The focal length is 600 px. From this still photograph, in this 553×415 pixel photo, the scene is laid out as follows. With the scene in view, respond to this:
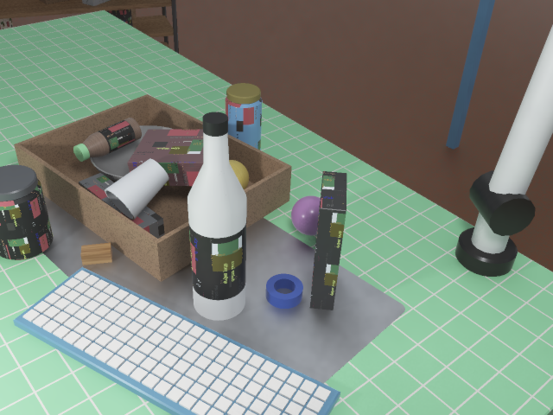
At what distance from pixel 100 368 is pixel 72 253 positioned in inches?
10.09

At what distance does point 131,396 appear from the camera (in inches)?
29.23

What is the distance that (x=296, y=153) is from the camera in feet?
4.048

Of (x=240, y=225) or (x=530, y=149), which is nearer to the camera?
(x=240, y=225)

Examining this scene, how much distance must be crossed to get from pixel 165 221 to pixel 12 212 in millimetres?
247

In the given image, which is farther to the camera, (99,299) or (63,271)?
(63,271)

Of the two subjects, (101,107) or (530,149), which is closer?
(530,149)

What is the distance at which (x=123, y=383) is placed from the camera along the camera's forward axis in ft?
2.441

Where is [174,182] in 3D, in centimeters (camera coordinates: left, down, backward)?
(17.3, -4.2, -101.2)

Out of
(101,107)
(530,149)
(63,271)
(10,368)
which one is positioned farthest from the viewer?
(101,107)

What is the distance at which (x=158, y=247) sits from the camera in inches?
34.32

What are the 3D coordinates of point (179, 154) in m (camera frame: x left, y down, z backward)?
(0.163, -0.089, -1.007)

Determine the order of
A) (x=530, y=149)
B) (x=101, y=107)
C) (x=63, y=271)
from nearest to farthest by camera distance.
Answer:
1. (x=530, y=149)
2. (x=63, y=271)
3. (x=101, y=107)

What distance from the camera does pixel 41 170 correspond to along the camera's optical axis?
3.407 ft

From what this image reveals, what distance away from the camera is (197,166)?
3.227 feet

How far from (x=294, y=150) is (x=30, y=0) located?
1851 millimetres

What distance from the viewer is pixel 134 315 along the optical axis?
0.829m

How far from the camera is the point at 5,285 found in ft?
2.921

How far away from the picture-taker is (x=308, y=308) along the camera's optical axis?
0.877 meters

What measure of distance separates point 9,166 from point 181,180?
0.265 metres

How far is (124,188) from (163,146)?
138mm

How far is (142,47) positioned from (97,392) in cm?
114.9

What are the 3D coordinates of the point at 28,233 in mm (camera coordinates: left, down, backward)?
(376, 39, -910)
